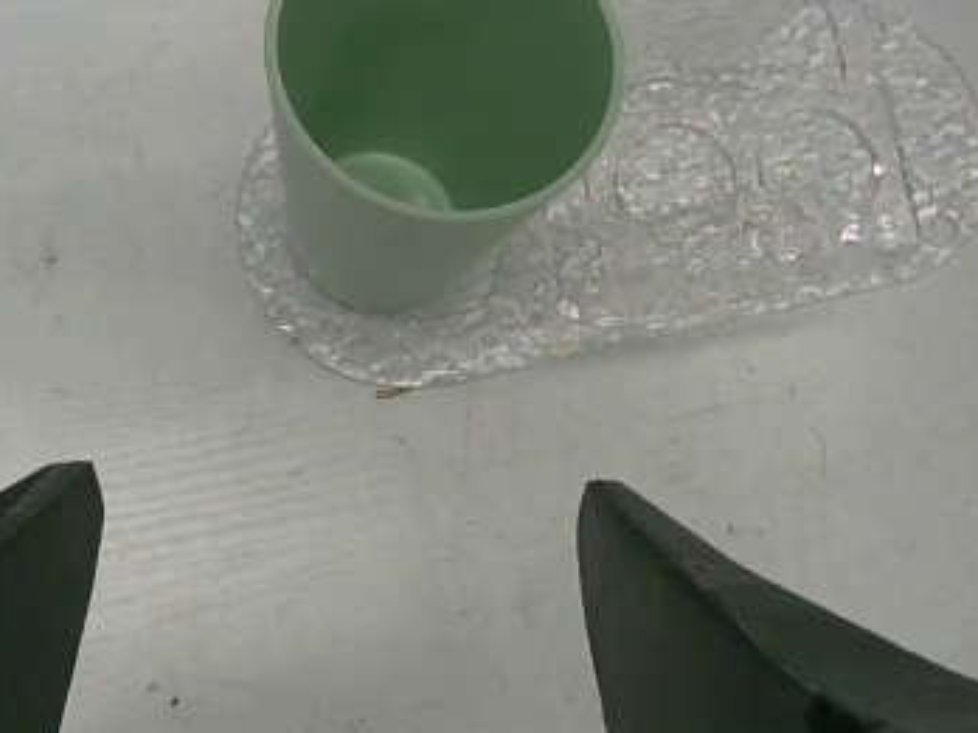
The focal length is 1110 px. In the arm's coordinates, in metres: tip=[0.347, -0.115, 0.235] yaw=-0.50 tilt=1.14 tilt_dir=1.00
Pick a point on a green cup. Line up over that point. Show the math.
Green cup: at (442, 37)
Spot straight below the gripper: (264, 586)
Offset right in the image ≈ 0.043 m
Offset up in the image ≈ 0.152 m
Image right, in the arm's axes = (cos(yaw), sin(yaw)) = (cos(-0.50), sin(-0.50)) = (0.878, -0.479)
Image up, in the arm's axes = (-sin(yaw), cos(yaw)) = (0.479, 0.878)
Move = offset right × image right + offset up × image up = 0.043 × (0.878, -0.479) + 0.152 × (0.479, 0.878) = (0.111, 0.113) m
Target = tip + move = (0.347, -0.115) + (0.111, 0.113) = (0.458, -0.002) m
Distance to move = √(0.111² + 0.113²) = 0.158 m
Lined up before the move (within 0.02 m)? 0.158 ≥ 0.02, so no
